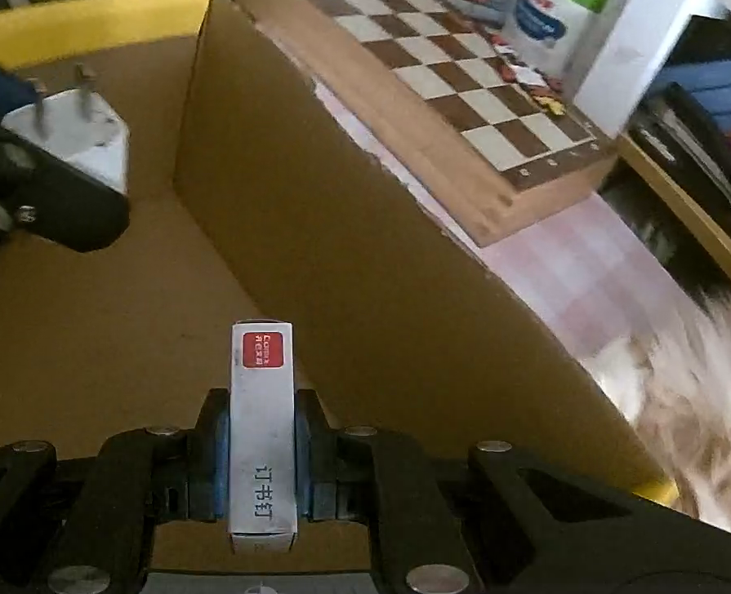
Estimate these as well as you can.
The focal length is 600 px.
In this image, the depth of pixel column 240, row 60 is roughly 0.211 m.
The small white staple box @ column 261, row 433 sits 0.120 m from the camera.
The distance from pixel column 593, row 403 to the small white staple box @ column 261, row 433 is 0.084 m.
By my estimate, pixel column 241, row 356 is 0.133 m from the camera.
From where the picture was taken, pixel column 201, row 280 is about 0.265 m away.
In this image, the depth of pixel column 492, row 6 is roughly 0.524 m.
The scene depth at pixel column 656, row 104 is 0.420 m.
